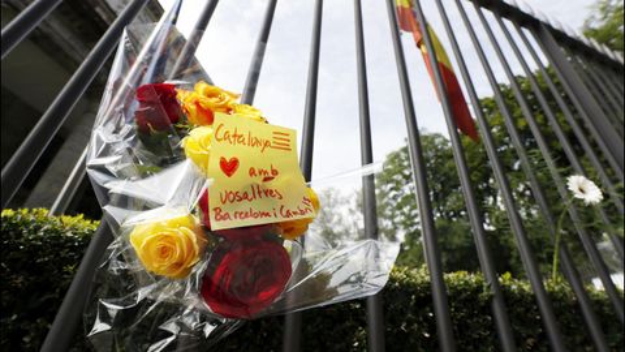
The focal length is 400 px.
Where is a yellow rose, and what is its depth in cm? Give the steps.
Location: (168, 245)
Opposite edges: (133, 245), (205, 245)
Size in pixels = 205 - 133 = 72 px
True size ~ 5.0 cm
Distance from the camera = focal length * true size / size in pixels = 400 * 5.0 / 72 = 27.8 cm
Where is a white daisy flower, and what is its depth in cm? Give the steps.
Location: (583, 189)
Opposite edges: (568, 177), (602, 200)
Size in pixels = sqrt((602 - 568)**2 + (200 - 177)**2) = 41 px
True size ~ 8.6 cm
Distance from the camera = focal length * true size / size in pixels = 400 * 8.6 / 41 = 83.9 cm
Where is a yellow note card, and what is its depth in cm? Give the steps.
Location: (254, 175)
Opposite edges: (229, 115), (275, 222)
Size in pixels = sqrt((275 - 229)**2 + (222 - 115)**2) = 116 px
True size ~ 9.0 cm
Distance from the camera = focal length * true size / size in pixels = 400 * 9.0 / 116 = 31.0 cm
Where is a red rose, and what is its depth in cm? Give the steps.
Location: (245, 277)
Opposite edges: (206, 303), (285, 250)
Size in pixels = sqrt((285 - 206)**2 + (303 - 250)**2) = 95 px
True size ~ 6.9 cm
Distance from the camera = focal length * true size / size in pixels = 400 * 6.9 / 95 = 29.1 cm
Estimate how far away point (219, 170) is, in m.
0.298
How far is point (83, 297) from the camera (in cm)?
31.0
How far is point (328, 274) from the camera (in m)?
0.337
